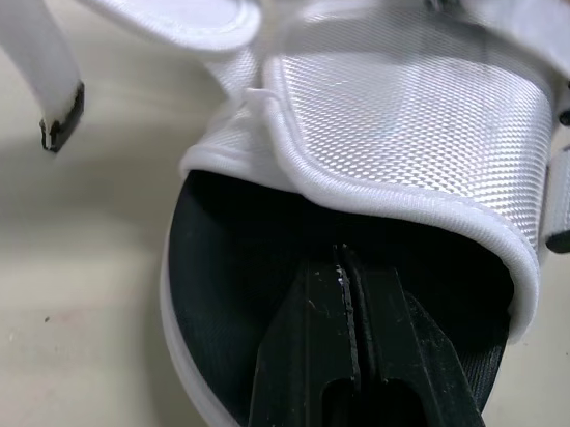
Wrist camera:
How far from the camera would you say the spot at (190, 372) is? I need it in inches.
3.6
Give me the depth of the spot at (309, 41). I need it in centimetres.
11.9
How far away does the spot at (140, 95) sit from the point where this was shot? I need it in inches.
6.8
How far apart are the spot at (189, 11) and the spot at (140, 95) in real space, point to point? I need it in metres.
0.068
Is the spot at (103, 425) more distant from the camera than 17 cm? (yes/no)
no
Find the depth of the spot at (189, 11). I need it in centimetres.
11.5
